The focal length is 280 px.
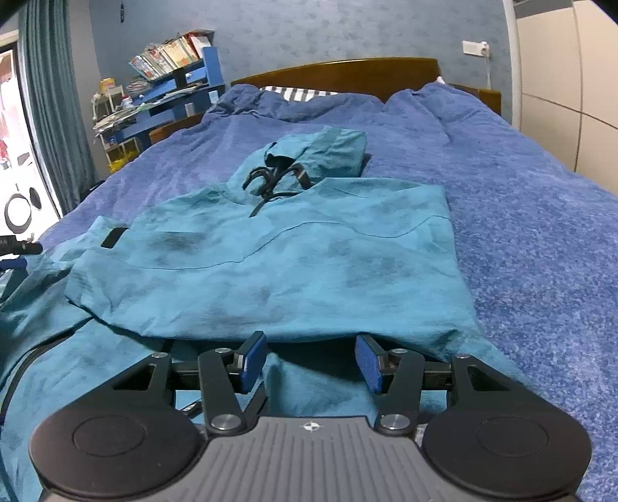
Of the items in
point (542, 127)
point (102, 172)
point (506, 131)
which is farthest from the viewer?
point (102, 172)

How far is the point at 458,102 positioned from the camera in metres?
0.981

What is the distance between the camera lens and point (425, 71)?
1.558 metres

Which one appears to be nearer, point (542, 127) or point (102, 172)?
point (542, 127)

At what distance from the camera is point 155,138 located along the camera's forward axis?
1462 millimetres

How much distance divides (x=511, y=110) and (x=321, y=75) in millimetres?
1482

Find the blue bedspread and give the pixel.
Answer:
(521, 231)

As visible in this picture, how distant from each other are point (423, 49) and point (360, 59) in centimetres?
48.4

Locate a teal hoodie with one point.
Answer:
(290,251)

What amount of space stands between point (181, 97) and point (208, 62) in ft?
1.556

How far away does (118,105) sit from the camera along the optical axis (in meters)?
2.182

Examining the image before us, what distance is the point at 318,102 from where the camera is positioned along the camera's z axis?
165.3cm

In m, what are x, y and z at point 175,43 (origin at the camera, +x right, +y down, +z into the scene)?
(-1.153, -1.934, 1.633)

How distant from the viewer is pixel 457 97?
1.001 metres

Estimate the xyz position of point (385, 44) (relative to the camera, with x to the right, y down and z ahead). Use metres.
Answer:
(0.529, -1.680, 1.580)

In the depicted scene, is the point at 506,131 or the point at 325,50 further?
the point at 325,50

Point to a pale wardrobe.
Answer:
[559, 77]

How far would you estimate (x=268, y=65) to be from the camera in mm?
1904

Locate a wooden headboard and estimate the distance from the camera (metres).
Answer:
[347,73], 1.737 metres

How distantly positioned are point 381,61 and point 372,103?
0.447 meters

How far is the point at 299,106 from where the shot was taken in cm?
170.2
